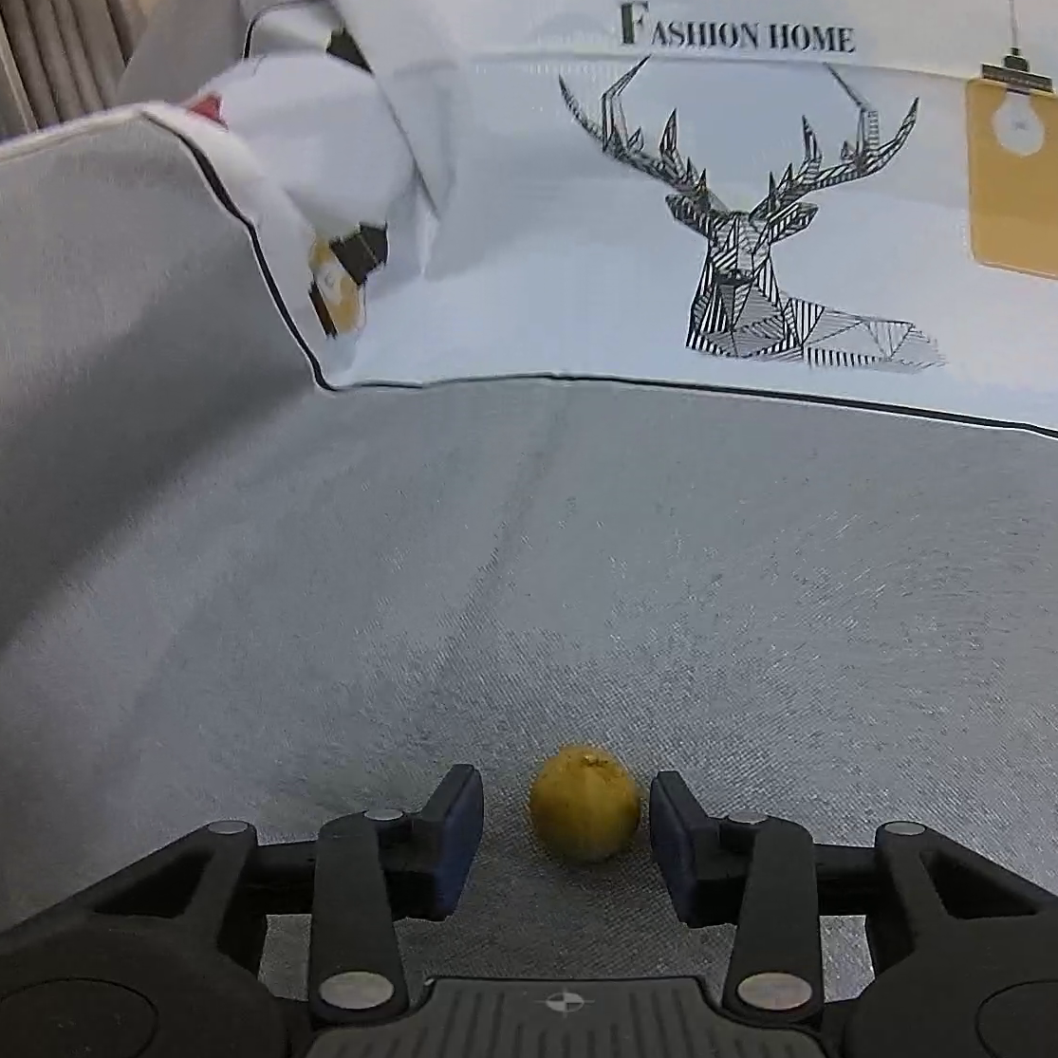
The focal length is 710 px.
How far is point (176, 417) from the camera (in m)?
0.25
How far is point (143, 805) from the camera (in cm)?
18.9
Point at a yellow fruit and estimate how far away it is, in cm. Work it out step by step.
Position in the image: (584, 804)
Edge pixels: (584, 745), (584, 863)
Apparent size = 863 - 745 = 118 px
Actual size: about 2.8 cm
Distance from the camera = focal length * actual size / apparent size = 710 * 2.8 / 118 = 16.8 cm
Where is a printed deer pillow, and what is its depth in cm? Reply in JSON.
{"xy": [765, 220], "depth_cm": 32.4}
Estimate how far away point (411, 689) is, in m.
0.20
